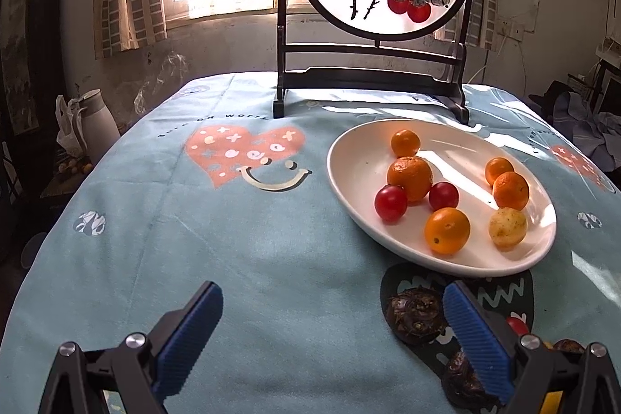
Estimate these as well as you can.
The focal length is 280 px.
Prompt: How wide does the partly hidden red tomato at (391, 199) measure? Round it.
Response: Approx. 3 centimetres

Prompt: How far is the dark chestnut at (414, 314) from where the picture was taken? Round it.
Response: Approx. 17 centimetres

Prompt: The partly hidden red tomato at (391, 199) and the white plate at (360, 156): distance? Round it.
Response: Approx. 10 centimetres

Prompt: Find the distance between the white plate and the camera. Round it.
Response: Approx. 32 centimetres

